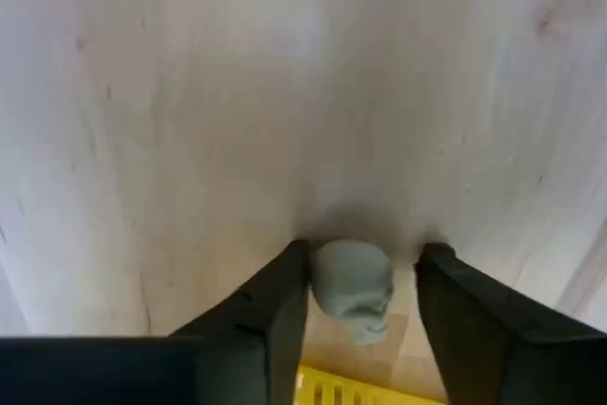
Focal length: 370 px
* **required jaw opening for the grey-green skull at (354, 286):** 2 centimetres
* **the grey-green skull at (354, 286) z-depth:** 9 centimetres
